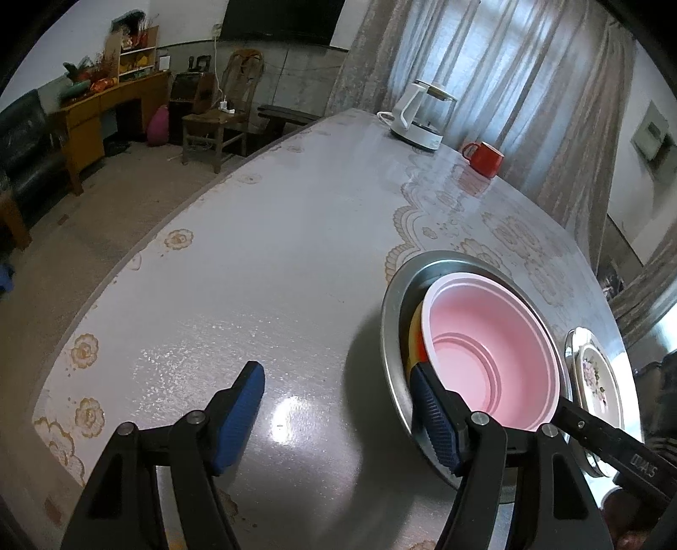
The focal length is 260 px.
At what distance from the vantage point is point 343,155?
371 mm

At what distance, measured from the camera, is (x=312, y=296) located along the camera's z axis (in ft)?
0.62

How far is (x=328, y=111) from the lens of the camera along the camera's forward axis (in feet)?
5.12

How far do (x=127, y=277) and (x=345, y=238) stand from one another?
194 millimetres

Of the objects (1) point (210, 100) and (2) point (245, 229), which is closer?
(2) point (245, 229)

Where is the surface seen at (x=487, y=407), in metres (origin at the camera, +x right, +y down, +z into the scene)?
(0.112, 0.084, 0.157)

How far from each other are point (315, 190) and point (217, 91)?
223.4 centimetres

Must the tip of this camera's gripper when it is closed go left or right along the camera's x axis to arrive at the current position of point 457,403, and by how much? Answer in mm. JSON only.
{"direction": "right", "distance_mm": 43}

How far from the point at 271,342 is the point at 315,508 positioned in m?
0.11

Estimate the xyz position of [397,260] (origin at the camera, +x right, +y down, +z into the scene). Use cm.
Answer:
(5.7, -3.3, 24.1)

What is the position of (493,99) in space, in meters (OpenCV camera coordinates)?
(1.040, -1.303, 1.119)

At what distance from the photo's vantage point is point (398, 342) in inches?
4.73

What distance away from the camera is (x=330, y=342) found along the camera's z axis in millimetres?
171

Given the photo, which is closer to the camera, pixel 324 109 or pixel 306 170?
pixel 306 170

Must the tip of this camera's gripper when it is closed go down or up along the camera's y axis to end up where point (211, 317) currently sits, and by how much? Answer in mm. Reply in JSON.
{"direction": "up", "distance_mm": 20}

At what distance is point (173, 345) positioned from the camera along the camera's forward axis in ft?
0.45

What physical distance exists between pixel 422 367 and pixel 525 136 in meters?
2.02

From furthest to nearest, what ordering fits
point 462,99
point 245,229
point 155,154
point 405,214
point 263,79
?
point 155,154
point 263,79
point 462,99
point 405,214
point 245,229

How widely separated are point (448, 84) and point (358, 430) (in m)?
1.93

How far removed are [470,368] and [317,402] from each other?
0.382 feet

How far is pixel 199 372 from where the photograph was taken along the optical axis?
0.13 metres

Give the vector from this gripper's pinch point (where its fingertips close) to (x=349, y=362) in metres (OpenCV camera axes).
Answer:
(0.008, 0.009, 0.036)

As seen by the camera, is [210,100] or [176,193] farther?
[210,100]

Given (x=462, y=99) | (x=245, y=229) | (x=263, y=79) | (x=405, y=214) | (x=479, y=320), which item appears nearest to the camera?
(x=479, y=320)

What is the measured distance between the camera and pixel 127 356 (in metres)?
0.12

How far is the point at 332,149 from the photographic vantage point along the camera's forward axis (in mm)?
373

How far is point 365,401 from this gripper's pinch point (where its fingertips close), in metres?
0.04
